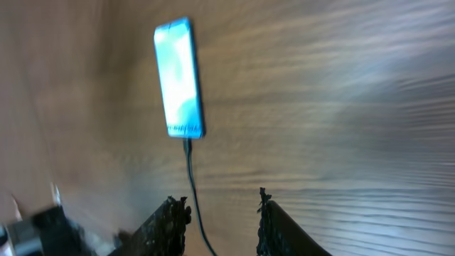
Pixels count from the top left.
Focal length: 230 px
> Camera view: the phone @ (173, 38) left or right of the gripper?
left
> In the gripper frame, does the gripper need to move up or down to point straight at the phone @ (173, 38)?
up
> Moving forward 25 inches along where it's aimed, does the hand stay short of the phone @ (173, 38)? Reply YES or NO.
NO
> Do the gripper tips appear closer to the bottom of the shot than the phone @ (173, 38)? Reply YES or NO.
YES
